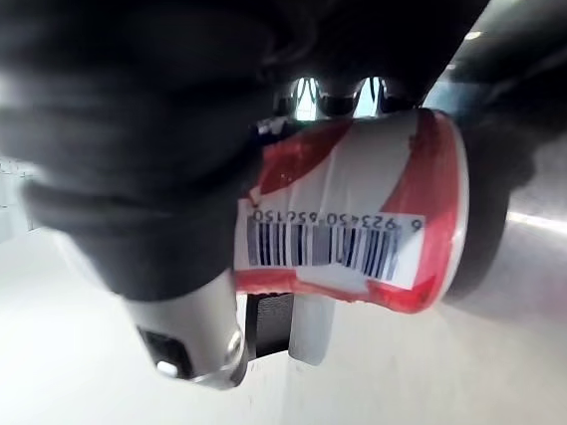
<question>How far is the gum tub at (353, 206) away from the surface at (408, 134)? [cm] Answer in JSON.</question>
<answer>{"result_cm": 3}</answer>
<question>Straight-line distance, the surface at (496, 337) to the surface at (356, 216)? [cm] Answer in JSON.</question>
<answer>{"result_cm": 8}</answer>
<question>Tell which is farther away: the surface at (356, 233) or the surface at (303, 54). Answer in JSON.</question>
<answer>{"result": "surface at (356, 233)"}</answer>
